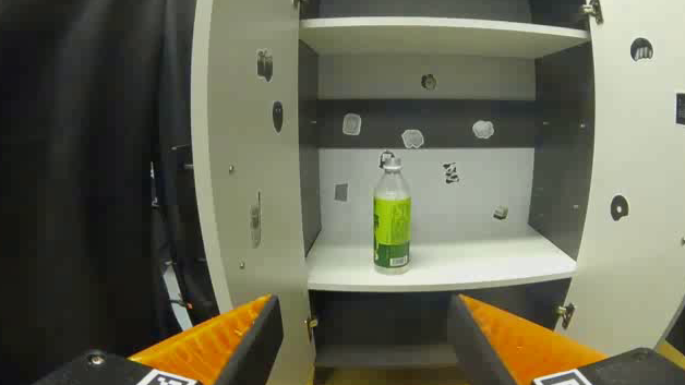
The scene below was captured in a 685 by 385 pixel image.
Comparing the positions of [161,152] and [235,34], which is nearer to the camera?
[235,34]

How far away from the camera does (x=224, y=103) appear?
252mm

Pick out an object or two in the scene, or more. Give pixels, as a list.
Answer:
- green-labelled clear plastic bottle (392, 215)

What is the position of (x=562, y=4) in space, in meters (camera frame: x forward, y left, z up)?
(0.447, -0.395, 0.371)

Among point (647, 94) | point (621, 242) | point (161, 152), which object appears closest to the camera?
point (647, 94)

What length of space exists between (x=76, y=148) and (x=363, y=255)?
1.980ft

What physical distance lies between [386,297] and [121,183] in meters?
0.68

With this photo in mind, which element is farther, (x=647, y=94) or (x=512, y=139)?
(x=512, y=139)

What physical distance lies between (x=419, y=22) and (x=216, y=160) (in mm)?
384

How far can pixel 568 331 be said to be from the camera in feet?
1.53

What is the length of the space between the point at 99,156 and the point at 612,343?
0.96 meters

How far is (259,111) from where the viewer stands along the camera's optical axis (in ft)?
1.07

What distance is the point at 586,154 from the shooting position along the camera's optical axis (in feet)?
1.53

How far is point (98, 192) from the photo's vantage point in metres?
0.60

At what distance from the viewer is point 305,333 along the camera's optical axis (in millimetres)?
518

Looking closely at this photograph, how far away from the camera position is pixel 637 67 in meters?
0.29

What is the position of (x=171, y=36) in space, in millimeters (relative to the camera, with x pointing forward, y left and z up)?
(718, 440, 425)

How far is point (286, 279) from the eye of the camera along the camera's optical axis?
429 mm
